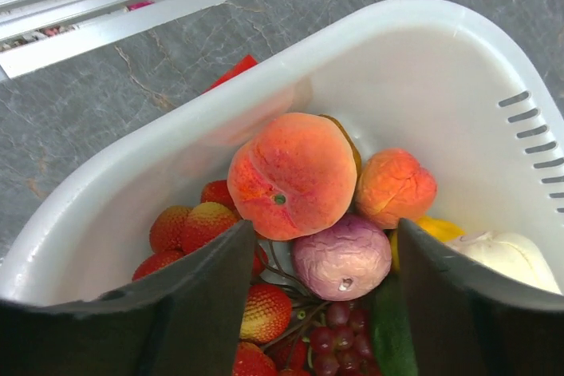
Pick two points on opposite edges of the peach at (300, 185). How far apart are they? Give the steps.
Actual size ≈ 6.6 cm
Endpoints: (258, 134), (332, 223)
Size in the image = √((332 - 258)² + (223 - 134)²) = 116 px
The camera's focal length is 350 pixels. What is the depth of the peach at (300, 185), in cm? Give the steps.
Distance = focal length · actual size / size in the image = 350 · 6.6 / 116 = 19.9 cm
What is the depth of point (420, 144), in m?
0.268
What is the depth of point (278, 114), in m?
0.196
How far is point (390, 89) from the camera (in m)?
0.232
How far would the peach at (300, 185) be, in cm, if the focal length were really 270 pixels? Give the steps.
Distance = focal length · actual size / size in the image = 270 · 6.6 / 116 = 15.4 cm
